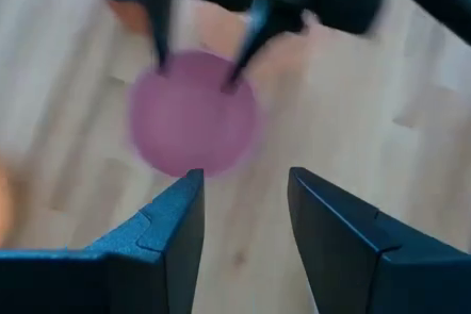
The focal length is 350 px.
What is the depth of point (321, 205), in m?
0.076
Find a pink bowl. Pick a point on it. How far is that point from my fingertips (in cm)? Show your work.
Where the fingertips would meet: at (238, 186), depth ≈ 11.0 cm
Pink bowl: at (190, 114), depth ≈ 44.4 cm
Forward = object depth − fingertip depth = 44.4 − 11.0 = 33.4 cm
Right of the fingertips ≈ -3.1 cm
Down from the fingertips ≈ -3.4 cm
Total distance = √(forward² + right² + down²) = √(33.4² + (-3.1)² + (-3.4)²) = 33.7 cm
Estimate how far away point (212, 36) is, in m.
0.473
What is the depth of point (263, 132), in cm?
45.5
